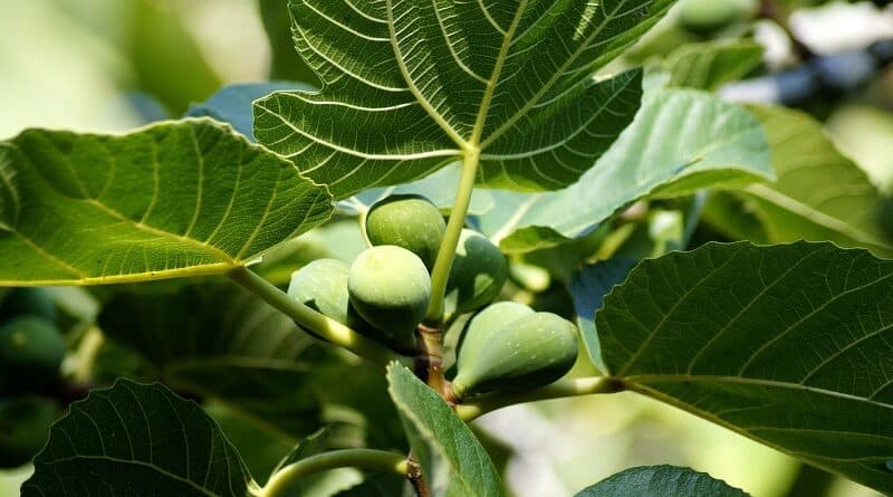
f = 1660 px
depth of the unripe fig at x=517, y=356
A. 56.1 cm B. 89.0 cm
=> A.
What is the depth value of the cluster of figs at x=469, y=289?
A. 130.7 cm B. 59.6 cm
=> B.
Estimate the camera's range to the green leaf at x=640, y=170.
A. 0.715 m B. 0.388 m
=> A.
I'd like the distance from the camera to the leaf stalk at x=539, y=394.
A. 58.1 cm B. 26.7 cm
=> A.
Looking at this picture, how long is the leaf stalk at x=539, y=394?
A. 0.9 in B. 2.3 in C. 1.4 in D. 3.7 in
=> B.
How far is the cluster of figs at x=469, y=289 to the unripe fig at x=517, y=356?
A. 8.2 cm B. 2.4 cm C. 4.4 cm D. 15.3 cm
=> C.
